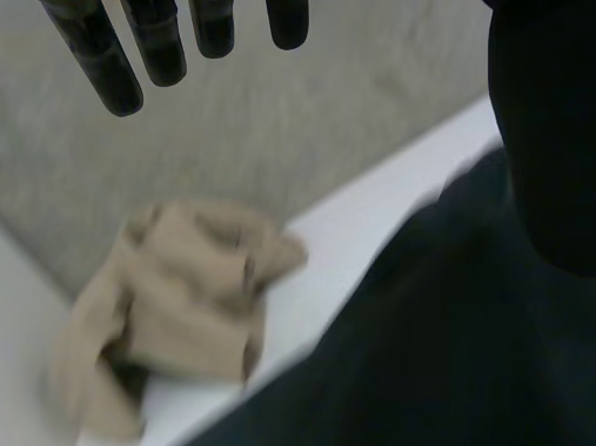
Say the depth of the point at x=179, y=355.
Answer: The depth is 45.7cm.
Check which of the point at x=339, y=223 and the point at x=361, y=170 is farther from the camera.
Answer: It's the point at x=361, y=170.
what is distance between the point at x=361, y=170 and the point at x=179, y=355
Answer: Around 42.0cm.
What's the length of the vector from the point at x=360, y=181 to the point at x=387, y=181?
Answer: Around 6.9cm.
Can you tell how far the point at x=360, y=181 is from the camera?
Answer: The point at x=360, y=181 sits about 72.9cm away.
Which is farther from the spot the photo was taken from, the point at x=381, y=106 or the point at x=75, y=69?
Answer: I'd go with the point at x=381, y=106.
